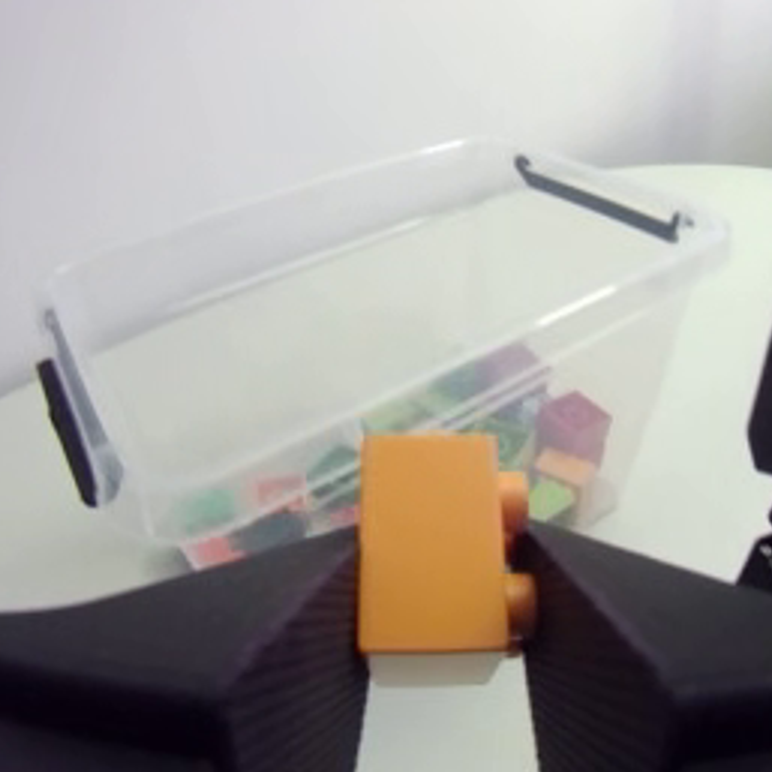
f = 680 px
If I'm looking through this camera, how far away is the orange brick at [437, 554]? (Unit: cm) around 9cm
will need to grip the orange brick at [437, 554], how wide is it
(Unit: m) around 0.02m
